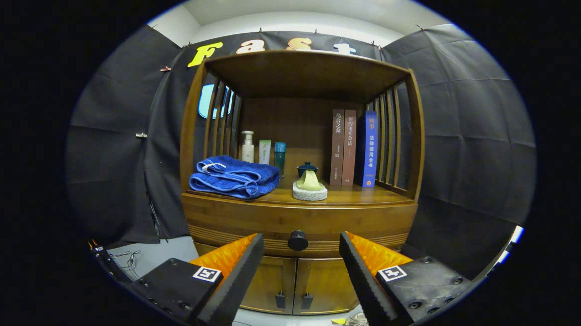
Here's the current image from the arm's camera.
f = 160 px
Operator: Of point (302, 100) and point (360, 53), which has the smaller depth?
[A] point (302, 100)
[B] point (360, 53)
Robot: A
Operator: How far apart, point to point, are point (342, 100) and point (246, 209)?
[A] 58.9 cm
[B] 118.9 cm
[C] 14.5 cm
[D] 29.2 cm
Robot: A
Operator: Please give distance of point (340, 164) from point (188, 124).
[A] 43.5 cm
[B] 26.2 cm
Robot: A
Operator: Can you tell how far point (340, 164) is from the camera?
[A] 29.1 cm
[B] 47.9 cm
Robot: B
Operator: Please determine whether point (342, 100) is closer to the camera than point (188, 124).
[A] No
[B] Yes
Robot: A
